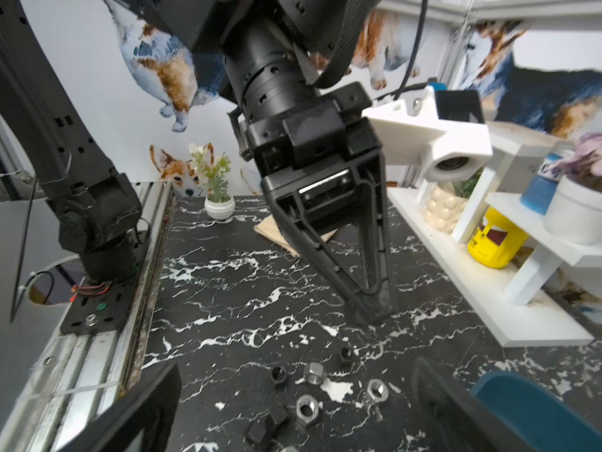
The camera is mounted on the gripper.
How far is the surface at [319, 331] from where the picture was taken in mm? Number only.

357

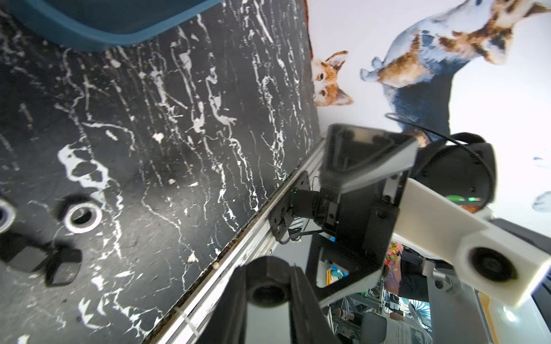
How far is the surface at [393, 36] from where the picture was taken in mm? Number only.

470

